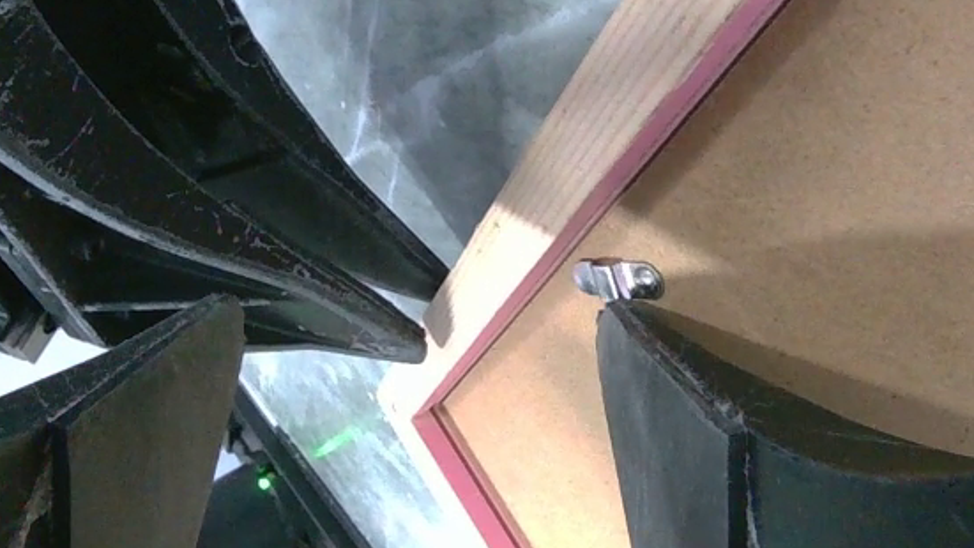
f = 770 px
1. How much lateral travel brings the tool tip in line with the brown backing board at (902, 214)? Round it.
right: 6 centimetres
